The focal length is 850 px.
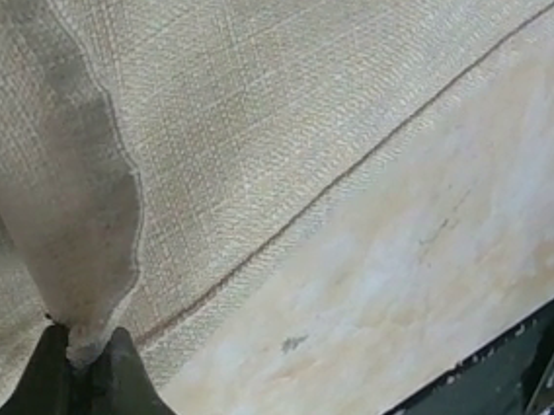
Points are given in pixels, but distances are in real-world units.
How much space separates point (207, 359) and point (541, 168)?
16.0 centimetres

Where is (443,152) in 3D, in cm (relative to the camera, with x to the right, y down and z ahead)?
(4.6, -1.6, 26.3)

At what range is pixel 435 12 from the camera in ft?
0.718

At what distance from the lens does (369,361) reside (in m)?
0.308

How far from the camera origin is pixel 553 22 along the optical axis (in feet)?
0.888

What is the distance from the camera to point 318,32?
0.617ft

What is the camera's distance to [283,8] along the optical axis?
6.91 inches

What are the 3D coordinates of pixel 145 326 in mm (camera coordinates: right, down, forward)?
(-30, 27, 190)

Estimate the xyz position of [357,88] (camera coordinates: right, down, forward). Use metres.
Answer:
(0.018, -0.028, 0.210)

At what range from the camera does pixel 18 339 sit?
0.159m

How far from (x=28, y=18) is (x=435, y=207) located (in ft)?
0.589

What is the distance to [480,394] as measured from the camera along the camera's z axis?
1.399 ft

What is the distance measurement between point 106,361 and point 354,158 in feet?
0.383

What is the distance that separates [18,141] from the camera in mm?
131

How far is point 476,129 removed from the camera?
271 mm
